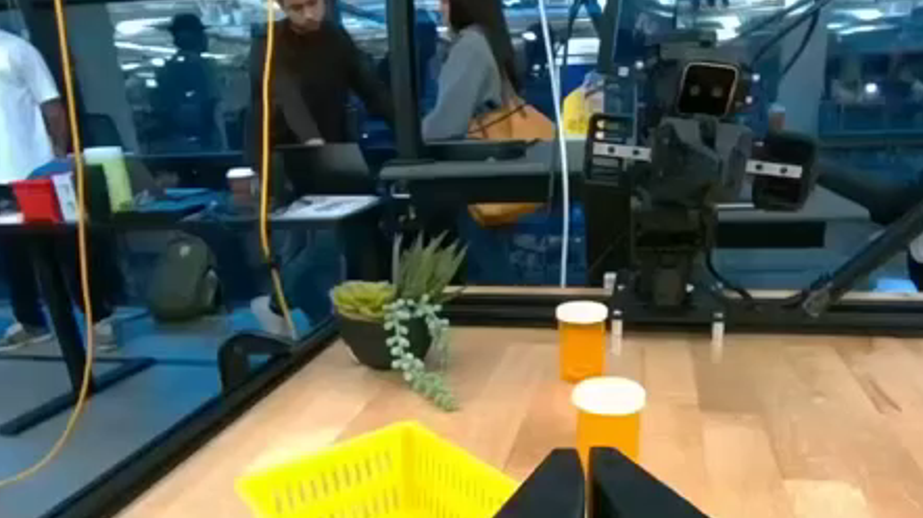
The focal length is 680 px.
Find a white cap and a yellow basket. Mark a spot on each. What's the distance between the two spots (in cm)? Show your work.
White cap: at (606, 395), depth ≈ 43.3 cm
Yellow basket: at (372, 510), depth ≈ 40.9 cm
Difference in the image plane ≈ 16.0 cm
Depth difference = 43.3 - 40.9 = 2.4 cm
Total distance = √(difference in the image plane² + depth difference²) = √(16.0² + 2.4²) = 16.2 cm
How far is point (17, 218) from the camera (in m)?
2.213
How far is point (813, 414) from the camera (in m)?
0.539
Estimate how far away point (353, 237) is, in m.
2.321
